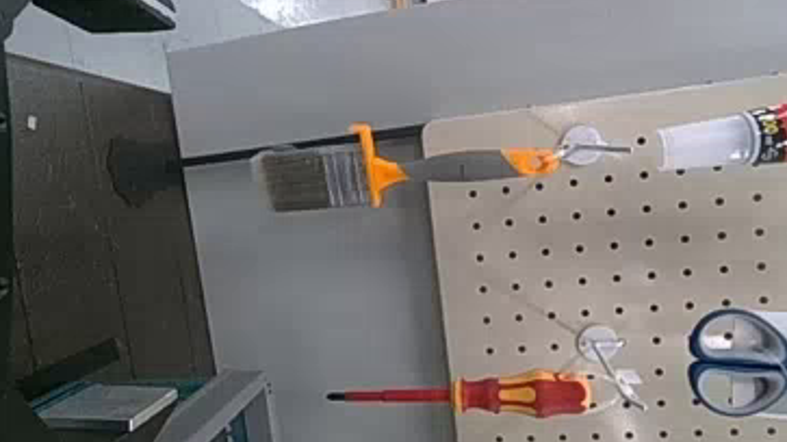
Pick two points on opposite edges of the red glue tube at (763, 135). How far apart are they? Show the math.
True span ≈ 3.5 cm
Edge pixels: (760, 110), (768, 163)
Apparent span = √((768 − 760)² + (163 − 110)²) = 54 px
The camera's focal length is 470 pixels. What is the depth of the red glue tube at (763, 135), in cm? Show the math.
Depth = focal length × true span / apparent span = 470 × 3.5 / 54 = 30.5 cm
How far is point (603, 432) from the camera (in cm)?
42.4
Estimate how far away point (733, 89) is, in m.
0.379
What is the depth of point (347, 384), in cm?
48.9
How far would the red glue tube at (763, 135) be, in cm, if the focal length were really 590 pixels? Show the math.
Depth = focal length × true span / apparent span = 590 × 3.5 / 54 = 38.2 cm
